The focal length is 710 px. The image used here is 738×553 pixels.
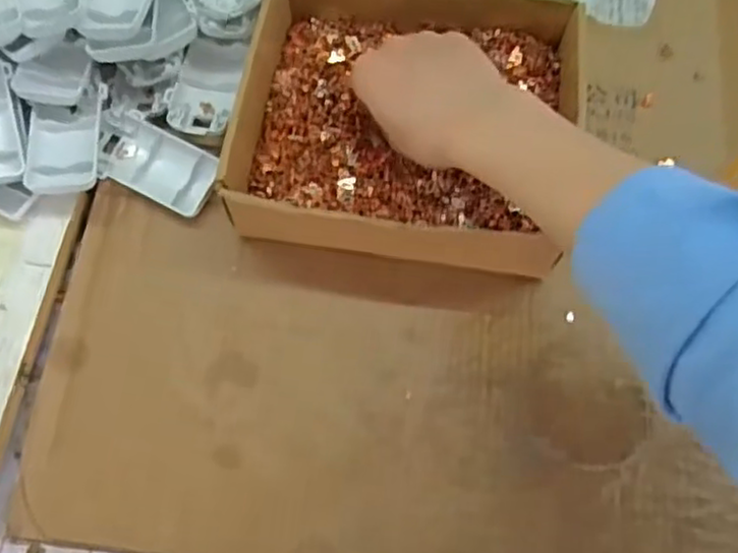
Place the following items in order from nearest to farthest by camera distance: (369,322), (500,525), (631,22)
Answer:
1. (500,525)
2. (369,322)
3. (631,22)

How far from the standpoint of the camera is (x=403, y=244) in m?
0.44

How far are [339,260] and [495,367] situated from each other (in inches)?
4.76

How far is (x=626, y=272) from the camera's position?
301 mm

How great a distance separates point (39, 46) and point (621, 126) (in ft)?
1.31

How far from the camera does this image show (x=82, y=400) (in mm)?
441

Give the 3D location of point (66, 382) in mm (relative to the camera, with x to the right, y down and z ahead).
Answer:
(-188, 66, 443)

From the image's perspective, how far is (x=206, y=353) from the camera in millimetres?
453

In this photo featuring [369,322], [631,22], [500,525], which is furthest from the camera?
[631,22]

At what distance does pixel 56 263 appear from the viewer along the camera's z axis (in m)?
0.46

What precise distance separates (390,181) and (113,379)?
21.5cm

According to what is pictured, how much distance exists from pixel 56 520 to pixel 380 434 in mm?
196

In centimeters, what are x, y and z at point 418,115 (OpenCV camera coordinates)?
(2.7, -8.8, 38.9)

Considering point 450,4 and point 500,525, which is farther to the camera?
point 450,4

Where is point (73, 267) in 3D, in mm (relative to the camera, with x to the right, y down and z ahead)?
(-197, -6, 473)

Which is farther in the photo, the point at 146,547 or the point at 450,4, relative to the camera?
the point at 450,4

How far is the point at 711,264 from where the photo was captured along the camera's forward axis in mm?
274

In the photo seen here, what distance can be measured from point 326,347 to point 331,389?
0.03 metres

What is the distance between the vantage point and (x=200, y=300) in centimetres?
46.7

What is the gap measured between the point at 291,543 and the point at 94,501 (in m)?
0.12

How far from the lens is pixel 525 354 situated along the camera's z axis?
1.484 ft

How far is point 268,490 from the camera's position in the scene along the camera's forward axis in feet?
1.40

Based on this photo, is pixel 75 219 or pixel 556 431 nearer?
pixel 556 431
